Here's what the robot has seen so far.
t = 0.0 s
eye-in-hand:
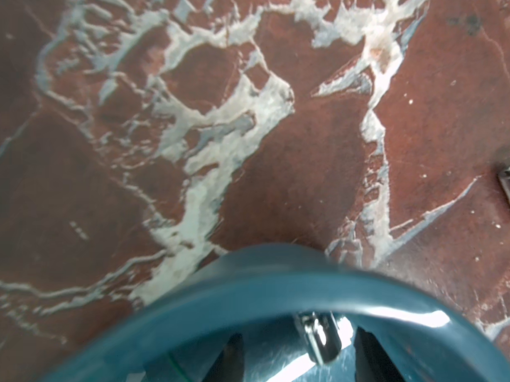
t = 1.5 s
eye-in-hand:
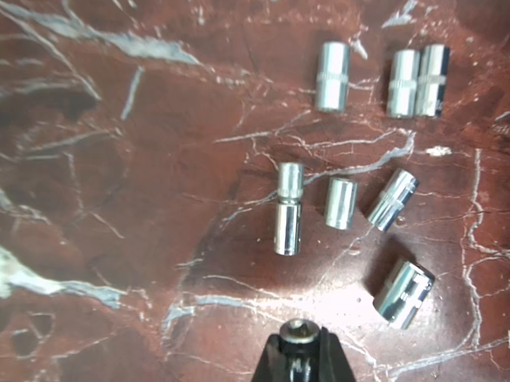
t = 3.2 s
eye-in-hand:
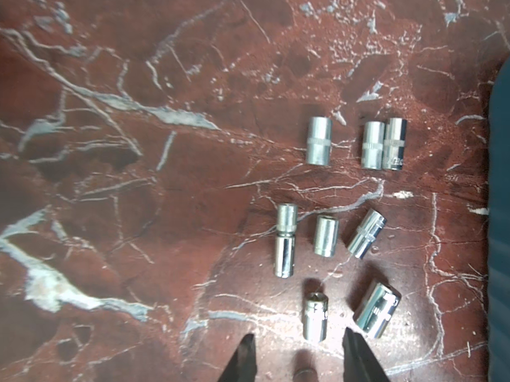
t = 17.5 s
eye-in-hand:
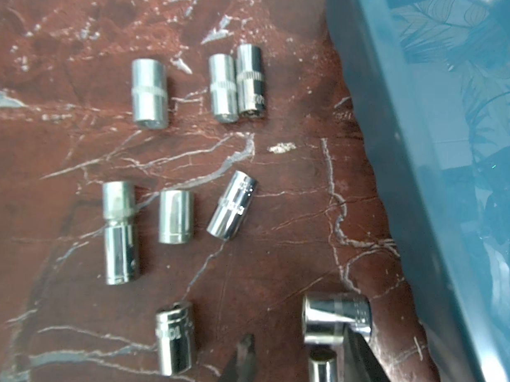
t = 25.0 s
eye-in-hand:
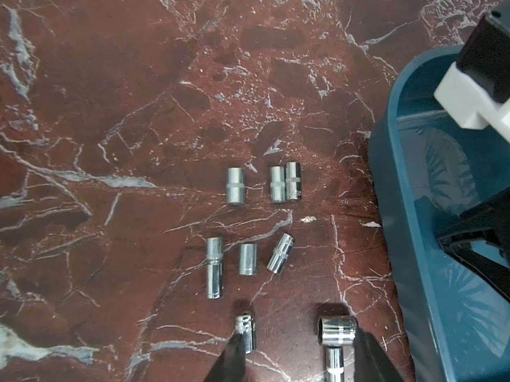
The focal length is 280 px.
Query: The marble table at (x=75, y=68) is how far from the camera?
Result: Approximately 0.227 m.
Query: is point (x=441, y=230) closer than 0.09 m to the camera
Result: No.
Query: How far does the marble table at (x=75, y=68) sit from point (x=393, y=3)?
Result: Approximately 0.266 m.
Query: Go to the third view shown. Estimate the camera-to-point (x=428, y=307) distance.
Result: Approximately 0.153 m.
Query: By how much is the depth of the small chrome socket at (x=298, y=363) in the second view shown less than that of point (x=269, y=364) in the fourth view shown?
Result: 0.029 m.
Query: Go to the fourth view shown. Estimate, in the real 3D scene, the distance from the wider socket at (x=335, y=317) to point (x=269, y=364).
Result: Approximately 0.033 m.
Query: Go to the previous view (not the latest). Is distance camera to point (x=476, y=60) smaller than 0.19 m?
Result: Yes.
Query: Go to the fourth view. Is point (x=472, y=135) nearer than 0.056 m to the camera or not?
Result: No.
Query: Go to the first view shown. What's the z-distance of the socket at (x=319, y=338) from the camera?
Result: Approximately 0.097 m.
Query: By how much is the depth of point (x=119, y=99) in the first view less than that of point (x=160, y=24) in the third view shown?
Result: 0.053 m.
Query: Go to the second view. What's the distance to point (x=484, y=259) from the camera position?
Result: Approximately 0.119 m.
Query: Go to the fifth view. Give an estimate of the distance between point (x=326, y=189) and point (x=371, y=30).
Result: Approximately 0.142 m.
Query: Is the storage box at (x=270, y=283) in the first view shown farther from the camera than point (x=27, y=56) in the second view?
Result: No.
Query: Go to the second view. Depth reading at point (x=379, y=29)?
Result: Approximately 0.110 m.
